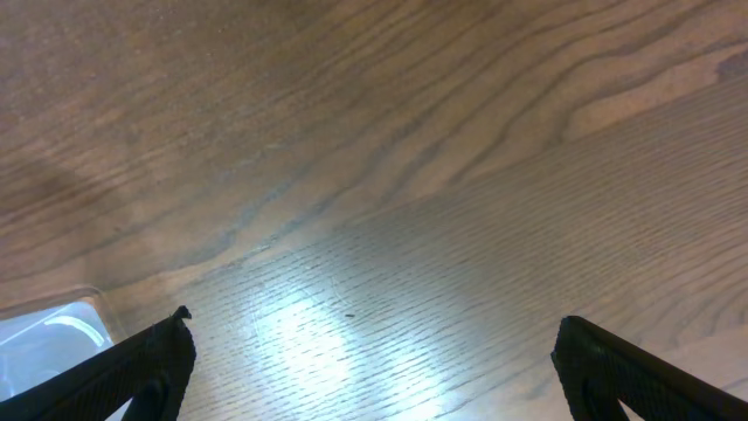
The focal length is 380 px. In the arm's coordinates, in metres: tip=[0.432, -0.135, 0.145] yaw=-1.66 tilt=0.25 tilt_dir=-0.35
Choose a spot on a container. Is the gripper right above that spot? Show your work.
Container: pixel (47, 333)
Spot straight below the gripper: (356, 218)
Gap right in the image ≈ -0.209 m
Gap up in the image ≈ -0.080 m
Image right, in the arm's axes = (cos(yaw), sin(yaw)) = (cos(-1.66), sin(-1.66)) = (-0.089, -0.996)
Image up, in the arm's axes = (-sin(yaw), cos(yaw)) = (0.996, -0.089)
Move = gap right * image right + gap up * image up = -0.209 * (-0.089, -0.996) + (-0.080) * (0.996, -0.089) = (-0.061, 0.215) m
Goal = tip + move = (0.432, -0.135) + (-0.061, 0.215) = (0.371, 0.080) m
Distance to move = sqrt((-0.061)^2 + 0.215^2) = 0.223 m
Lined up (within 0.02 m)? 0.223 >= 0.02, so no
